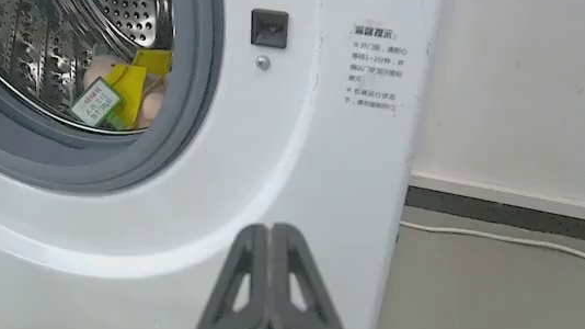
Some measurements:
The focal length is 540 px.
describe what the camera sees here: A white front-loading washing machine with its drum open and some yellow, green and pinkish items inside, next to a pale wall with a white cable on the floor, and gripper fingers at the bottom edge.
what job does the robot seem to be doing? It seems to be loading or unloading a washing machine.
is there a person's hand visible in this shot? No, none visible.
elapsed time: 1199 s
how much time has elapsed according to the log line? 1199 s
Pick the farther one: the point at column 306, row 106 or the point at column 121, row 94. the point at column 121, row 94
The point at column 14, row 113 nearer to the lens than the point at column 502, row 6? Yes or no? yes
